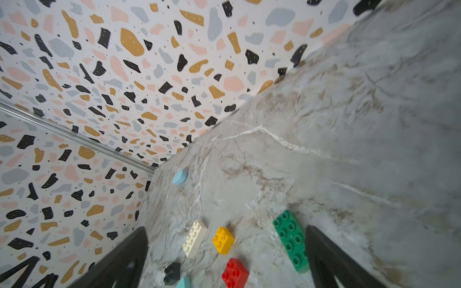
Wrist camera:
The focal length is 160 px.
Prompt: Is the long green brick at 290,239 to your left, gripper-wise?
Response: No

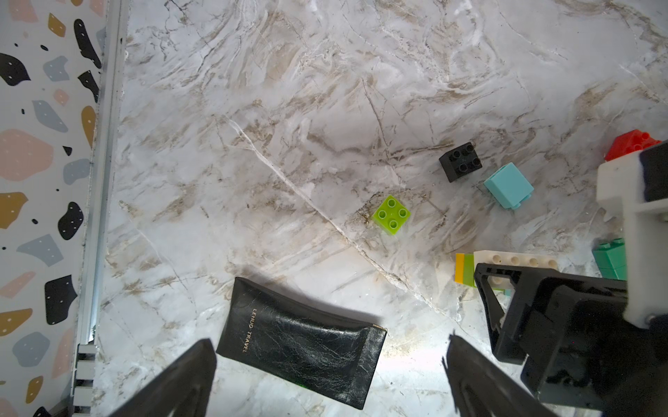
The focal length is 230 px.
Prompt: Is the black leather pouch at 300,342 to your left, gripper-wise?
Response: Yes

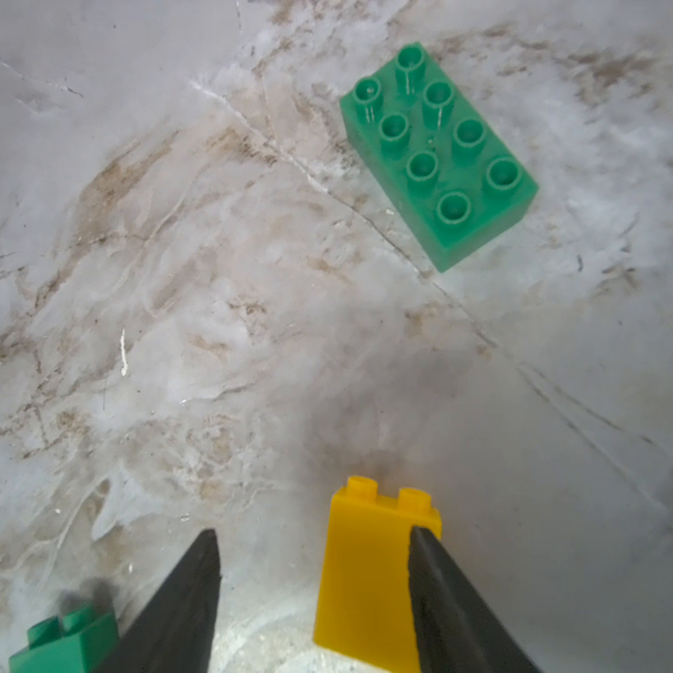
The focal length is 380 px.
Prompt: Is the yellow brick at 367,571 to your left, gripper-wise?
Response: No

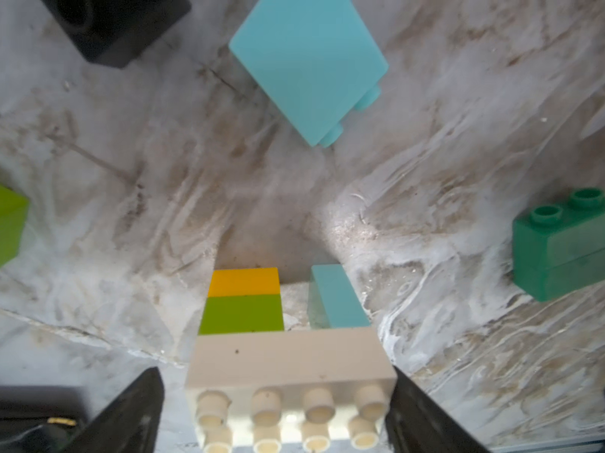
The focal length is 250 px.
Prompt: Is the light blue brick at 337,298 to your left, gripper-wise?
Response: No

